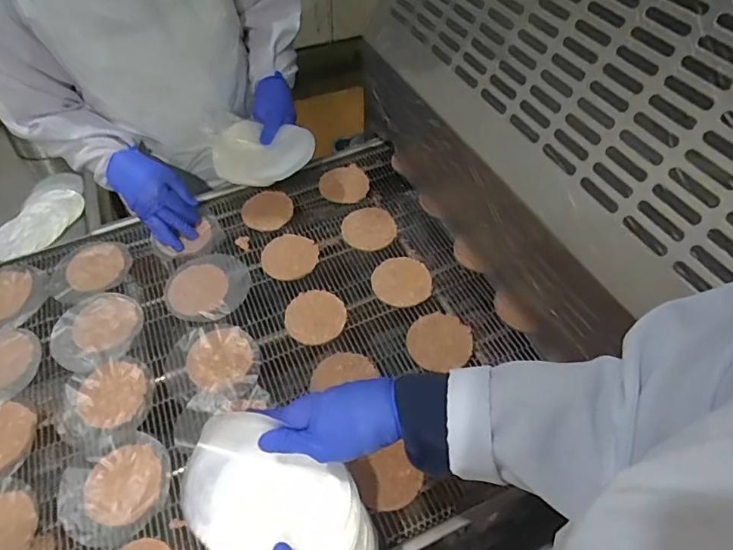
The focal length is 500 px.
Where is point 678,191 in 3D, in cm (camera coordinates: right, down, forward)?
(26.5, -7.1, 42.6)

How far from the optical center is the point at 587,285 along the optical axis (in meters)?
0.49

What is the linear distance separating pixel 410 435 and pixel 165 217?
53.7 cm

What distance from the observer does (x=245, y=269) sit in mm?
764

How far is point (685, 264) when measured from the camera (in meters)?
0.42

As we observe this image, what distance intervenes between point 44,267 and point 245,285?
322 millimetres

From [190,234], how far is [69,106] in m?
0.28

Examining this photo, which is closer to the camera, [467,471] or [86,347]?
[467,471]

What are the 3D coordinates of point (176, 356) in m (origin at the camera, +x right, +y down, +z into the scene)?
(-0.257, 0.111, 0.670)

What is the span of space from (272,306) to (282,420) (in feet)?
0.98

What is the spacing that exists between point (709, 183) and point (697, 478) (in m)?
0.29

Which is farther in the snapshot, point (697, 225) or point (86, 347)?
point (86, 347)

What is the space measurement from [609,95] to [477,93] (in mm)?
163

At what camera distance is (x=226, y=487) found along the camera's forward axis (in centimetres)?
44.4

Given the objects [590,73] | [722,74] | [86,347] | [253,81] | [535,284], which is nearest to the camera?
[722,74]

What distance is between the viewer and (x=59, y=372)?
0.66 meters

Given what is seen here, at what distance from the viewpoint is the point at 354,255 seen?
0.77m

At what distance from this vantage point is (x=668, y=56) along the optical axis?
0.43 m

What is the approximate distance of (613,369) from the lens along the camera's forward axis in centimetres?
40.9

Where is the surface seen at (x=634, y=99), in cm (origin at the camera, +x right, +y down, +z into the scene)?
(24.5, -16.1, 45.8)

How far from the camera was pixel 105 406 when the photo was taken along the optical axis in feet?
2.07

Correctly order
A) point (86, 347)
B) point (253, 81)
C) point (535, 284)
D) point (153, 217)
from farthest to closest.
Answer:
1. point (253, 81)
2. point (153, 217)
3. point (86, 347)
4. point (535, 284)

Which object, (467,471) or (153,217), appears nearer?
(467,471)
